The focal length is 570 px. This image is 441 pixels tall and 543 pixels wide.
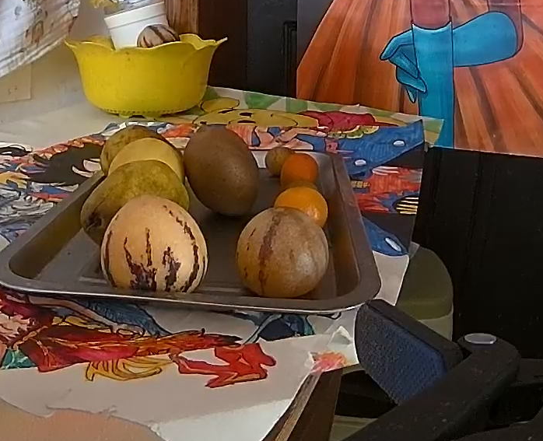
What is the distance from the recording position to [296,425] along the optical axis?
8.47 inches

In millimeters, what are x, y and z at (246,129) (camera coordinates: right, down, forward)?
(-25, -97, 620)

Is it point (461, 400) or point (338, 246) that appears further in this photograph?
point (338, 246)

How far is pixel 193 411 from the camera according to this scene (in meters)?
0.210

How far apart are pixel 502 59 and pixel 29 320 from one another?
3.040 ft

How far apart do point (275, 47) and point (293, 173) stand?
673 mm

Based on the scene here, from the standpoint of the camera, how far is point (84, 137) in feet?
2.048

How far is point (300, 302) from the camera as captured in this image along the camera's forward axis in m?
0.273

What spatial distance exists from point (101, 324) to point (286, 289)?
0.299ft

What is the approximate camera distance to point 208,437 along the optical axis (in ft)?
0.652

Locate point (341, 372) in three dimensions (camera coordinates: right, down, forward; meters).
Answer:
(0.031, 0.064, 0.243)

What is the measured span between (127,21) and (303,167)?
0.386 metres

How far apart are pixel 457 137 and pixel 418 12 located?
0.232 metres

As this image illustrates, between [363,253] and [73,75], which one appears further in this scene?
[73,75]

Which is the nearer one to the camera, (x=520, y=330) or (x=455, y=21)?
(x=455, y=21)

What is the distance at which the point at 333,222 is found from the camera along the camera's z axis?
39.1 centimetres

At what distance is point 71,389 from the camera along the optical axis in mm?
213

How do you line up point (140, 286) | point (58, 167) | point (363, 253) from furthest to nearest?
point (58, 167) → point (363, 253) → point (140, 286)

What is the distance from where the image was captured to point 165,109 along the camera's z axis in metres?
0.731

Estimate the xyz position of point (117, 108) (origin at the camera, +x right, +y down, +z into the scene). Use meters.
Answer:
(-0.196, -0.143, 0.721)

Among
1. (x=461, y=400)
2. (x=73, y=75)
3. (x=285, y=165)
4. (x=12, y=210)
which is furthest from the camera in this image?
(x=73, y=75)

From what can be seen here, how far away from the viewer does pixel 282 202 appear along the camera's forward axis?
14.36 inches

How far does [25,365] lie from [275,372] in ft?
0.344
